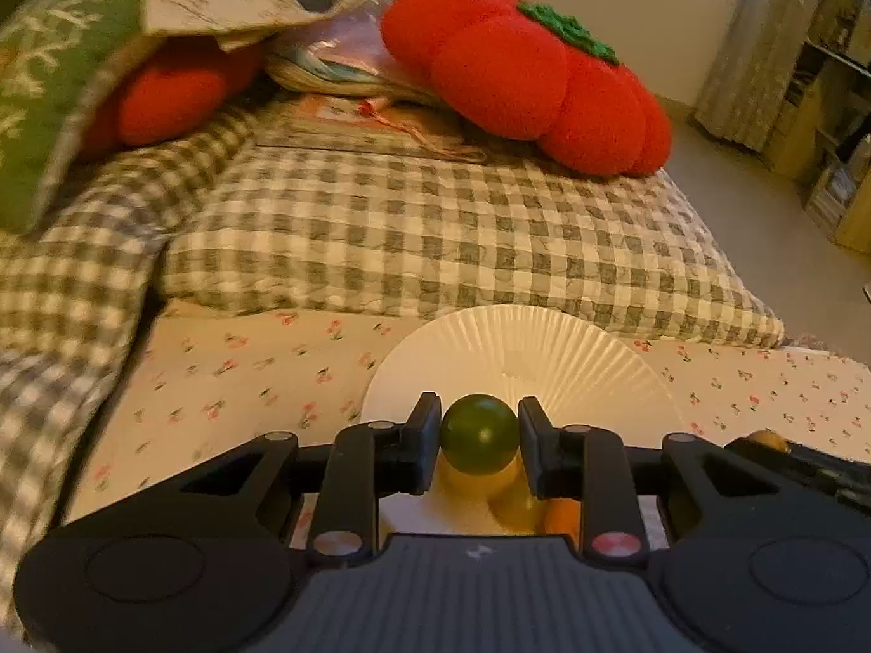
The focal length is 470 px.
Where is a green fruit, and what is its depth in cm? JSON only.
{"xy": [479, 432], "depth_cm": 14.1}
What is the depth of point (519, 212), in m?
0.411
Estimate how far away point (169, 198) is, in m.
0.376
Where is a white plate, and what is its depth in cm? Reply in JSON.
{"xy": [504, 351], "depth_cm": 34.2}
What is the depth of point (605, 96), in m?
0.428
